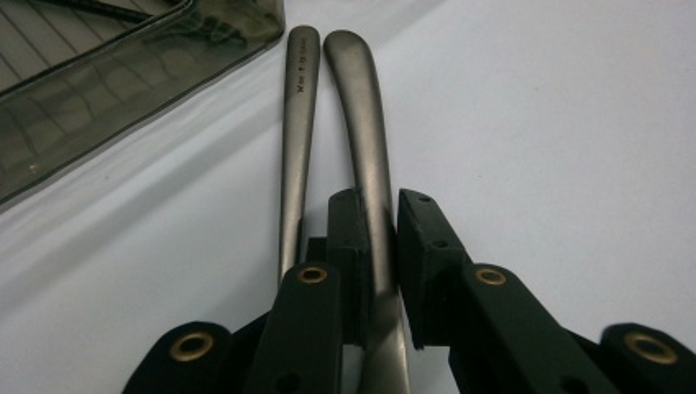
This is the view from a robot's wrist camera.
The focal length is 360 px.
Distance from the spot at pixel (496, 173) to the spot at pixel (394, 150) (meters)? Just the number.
0.037
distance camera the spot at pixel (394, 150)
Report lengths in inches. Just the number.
4.9
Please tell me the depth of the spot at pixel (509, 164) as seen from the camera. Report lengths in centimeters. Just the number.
12.7
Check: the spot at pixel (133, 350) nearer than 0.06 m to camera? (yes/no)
no
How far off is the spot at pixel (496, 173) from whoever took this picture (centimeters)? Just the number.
12.6
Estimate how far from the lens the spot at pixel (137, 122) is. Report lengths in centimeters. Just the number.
12.3
